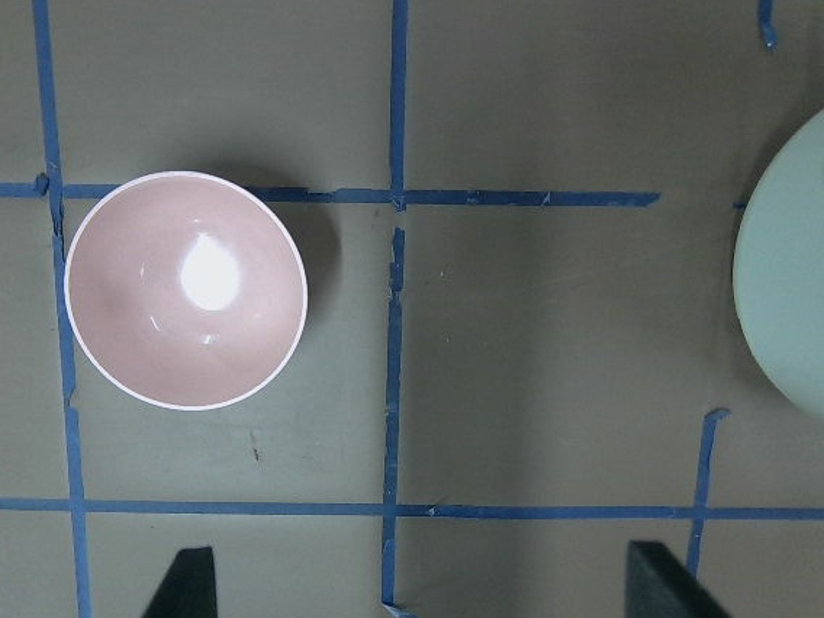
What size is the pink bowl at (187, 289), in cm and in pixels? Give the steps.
Real span ≈ 15.0 cm
Opposite edges: (66, 290), (306, 290)
Span in the image = 306 - 66 = 240 px
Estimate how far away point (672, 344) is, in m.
0.49
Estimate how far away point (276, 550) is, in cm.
52.4
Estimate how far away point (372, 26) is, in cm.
45.0
